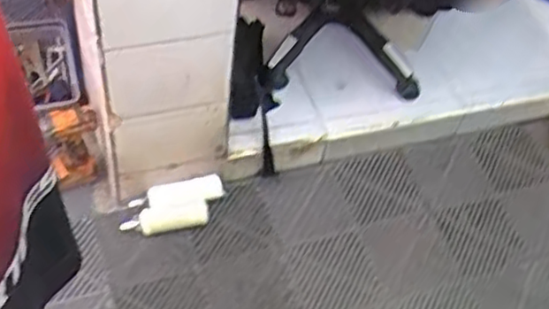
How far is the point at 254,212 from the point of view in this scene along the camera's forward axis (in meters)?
1.76

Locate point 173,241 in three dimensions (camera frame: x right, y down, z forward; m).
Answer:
(-0.240, 0.207, 1.685)

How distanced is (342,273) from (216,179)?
1.260 feet

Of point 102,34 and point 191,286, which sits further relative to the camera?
point 191,286

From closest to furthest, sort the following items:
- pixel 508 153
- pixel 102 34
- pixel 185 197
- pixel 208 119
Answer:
pixel 102 34, pixel 208 119, pixel 185 197, pixel 508 153

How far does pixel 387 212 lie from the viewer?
184.2cm

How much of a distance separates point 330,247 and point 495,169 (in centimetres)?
72.5

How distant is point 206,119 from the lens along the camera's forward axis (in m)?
1.54

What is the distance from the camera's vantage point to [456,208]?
1.74 meters

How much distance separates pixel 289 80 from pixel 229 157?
0.34m

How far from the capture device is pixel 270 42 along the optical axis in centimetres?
193.8

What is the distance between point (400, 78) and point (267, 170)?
49.8cm

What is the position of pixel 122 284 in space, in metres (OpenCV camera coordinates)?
(-0.338, 0.289, 1.570)

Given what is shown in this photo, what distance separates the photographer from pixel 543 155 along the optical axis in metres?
2.03

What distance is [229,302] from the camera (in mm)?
1625

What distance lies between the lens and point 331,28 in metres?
2.11

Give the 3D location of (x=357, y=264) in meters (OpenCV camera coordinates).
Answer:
(0.200, 0.264, 1.698)

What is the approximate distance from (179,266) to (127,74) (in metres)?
0.49

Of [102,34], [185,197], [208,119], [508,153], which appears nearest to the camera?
[102,34]

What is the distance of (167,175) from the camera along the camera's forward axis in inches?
67.82

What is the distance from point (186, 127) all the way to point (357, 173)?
54.4cm

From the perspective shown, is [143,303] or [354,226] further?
[354,226]

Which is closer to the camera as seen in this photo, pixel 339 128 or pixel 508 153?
pixel 339 128
